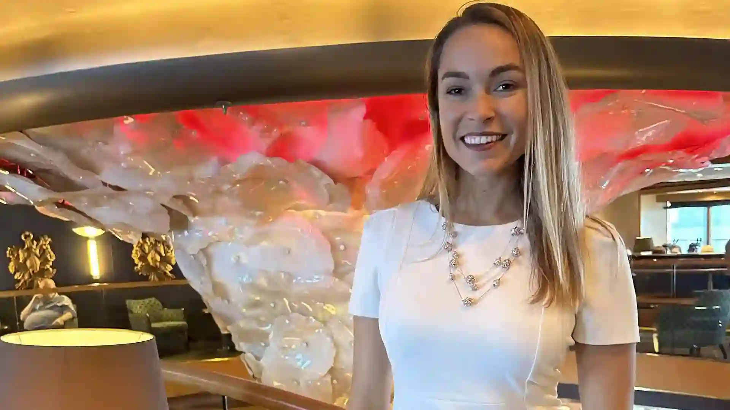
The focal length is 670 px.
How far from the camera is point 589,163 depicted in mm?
1048

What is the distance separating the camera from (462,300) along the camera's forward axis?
0.71 m

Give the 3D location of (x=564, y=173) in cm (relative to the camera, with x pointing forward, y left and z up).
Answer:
(71, -21, 3)

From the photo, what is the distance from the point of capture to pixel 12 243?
21.4 ft

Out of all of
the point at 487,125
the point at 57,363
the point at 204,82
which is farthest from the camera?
the point at 57,363

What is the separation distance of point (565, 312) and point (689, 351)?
3156 millimetres

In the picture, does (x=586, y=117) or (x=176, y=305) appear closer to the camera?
(x=586, y=117)

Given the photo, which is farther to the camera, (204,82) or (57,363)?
(57,363)

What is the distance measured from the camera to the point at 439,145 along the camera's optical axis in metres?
0.79

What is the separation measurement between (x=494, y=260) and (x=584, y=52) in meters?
0.28

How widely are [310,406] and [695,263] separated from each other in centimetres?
340

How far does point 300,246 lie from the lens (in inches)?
45.6

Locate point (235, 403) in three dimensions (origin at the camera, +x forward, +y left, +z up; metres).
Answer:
(2.00, 0.39, -0.60)

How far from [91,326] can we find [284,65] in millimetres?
5858

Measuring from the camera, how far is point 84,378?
107 cm

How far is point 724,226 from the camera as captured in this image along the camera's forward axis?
4188 mm

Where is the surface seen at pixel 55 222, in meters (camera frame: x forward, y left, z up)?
(6.84, 3.17, -0.18)

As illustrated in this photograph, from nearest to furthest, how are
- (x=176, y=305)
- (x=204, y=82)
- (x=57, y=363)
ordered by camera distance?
(x=204, y=82), (x=57, y=363), (x=176, y=305)

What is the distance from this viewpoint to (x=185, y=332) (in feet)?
19.1

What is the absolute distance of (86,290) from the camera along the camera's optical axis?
6.37 meters

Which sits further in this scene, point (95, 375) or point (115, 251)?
point (115, 251)

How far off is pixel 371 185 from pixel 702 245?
3748 millimetres

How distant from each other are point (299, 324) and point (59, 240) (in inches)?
251
